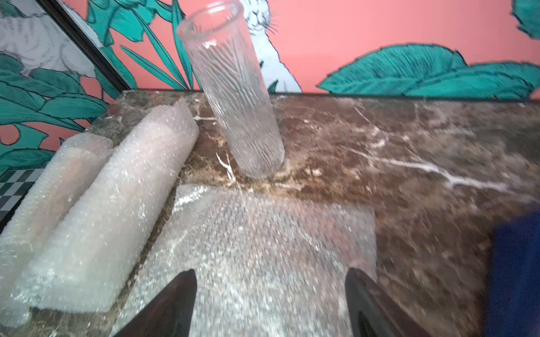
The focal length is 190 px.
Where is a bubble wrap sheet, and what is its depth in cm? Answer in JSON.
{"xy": [270, 253], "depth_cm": 24.7}
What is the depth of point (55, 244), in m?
0.22
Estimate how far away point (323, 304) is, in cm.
20.6
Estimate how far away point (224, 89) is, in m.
0.20
